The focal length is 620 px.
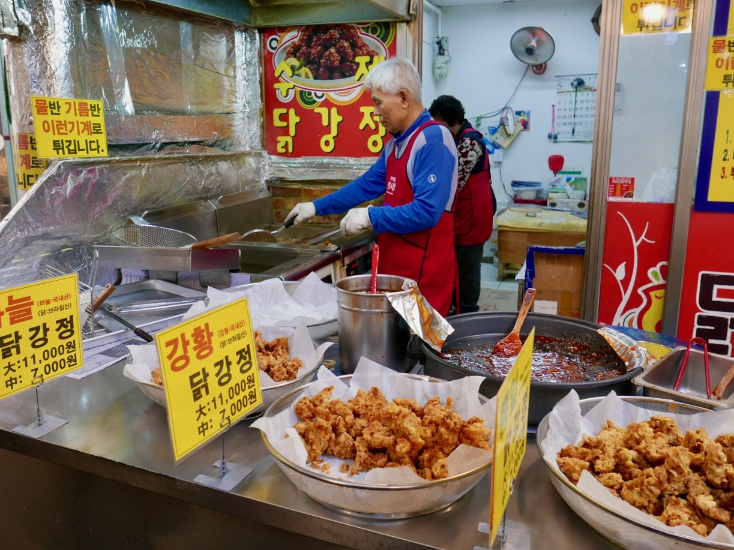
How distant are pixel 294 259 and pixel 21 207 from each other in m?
1.24

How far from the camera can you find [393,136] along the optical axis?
288 centimetres

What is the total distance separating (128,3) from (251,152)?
1278mm

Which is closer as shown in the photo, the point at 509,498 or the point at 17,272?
the point at 509,498

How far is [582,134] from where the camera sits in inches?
267

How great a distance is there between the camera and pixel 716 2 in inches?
119

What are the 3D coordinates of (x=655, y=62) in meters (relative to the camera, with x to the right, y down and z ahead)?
(1.47, -1.09, 3.20)

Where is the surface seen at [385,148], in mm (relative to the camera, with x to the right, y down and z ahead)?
(89, -612, 2994)

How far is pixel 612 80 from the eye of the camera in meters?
3.28

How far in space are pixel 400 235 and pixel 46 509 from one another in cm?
179

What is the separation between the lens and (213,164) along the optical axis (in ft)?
12.1

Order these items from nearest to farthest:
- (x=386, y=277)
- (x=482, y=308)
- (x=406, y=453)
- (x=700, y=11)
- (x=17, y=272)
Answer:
1. (x=406, y=453)
2. (x=386, y=277)
3. (x=17, y=272)
4. (x=700, y=11)
5. (x=482, y=308)

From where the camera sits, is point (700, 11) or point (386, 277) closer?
point (386, 277)

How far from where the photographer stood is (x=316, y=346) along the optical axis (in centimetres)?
175

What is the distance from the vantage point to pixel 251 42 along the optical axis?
4.08 metres

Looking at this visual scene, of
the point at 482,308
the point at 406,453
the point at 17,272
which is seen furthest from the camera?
the point at 482,308

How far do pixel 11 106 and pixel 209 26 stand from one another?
56.3 inches

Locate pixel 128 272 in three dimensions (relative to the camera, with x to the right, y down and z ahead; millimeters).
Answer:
(-1129, -14, 2903)

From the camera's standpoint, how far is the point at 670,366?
1487 millimetres

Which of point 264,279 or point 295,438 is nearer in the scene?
point 295,438

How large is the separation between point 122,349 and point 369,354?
767mm

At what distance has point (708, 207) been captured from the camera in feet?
10.5

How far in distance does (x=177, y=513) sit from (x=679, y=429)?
105 cm
